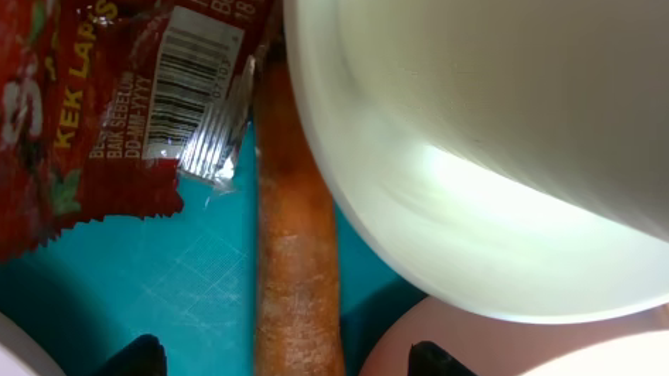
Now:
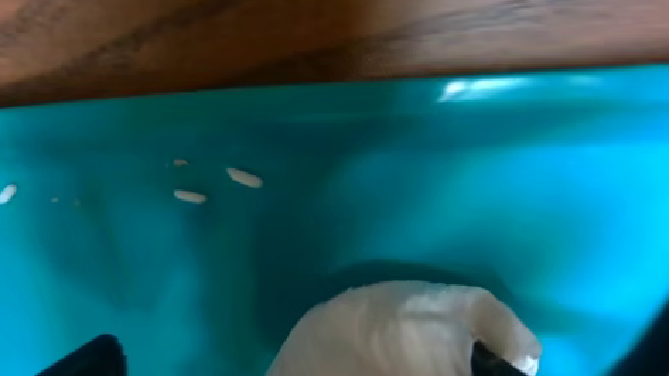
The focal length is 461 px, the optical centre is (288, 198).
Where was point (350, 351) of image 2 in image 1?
out of view
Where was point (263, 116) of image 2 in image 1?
out of view
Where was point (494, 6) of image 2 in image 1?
out of view
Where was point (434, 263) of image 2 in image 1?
out of view
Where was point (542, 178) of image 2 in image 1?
out of view
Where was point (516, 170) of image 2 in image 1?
out of view
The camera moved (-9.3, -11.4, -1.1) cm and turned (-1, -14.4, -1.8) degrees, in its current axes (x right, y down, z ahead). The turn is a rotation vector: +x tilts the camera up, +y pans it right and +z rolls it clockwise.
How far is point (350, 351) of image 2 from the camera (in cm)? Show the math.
Same point in image 1: out of view, so can't triangulate
Depth by eye ~ 8.7 cm
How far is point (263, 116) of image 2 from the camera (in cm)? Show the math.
Same point in image 1: out of view, so can't triangulate
Depth by eye ~ 8.3 cm
